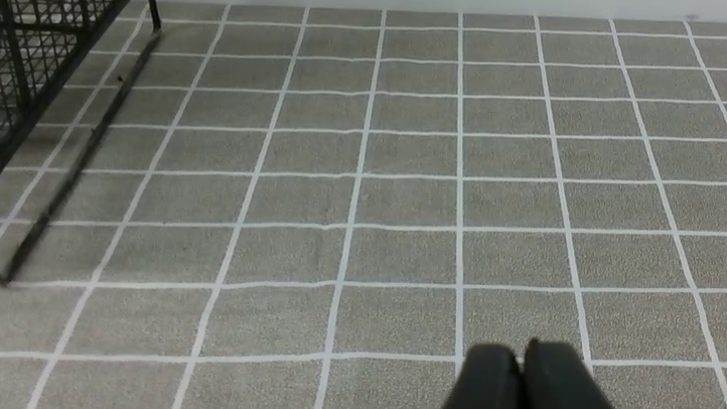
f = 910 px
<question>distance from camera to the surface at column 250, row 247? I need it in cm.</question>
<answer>40.2</answer>
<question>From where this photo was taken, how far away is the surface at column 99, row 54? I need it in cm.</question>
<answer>55.0</answer>
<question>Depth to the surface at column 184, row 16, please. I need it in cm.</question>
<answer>59.1</answer>
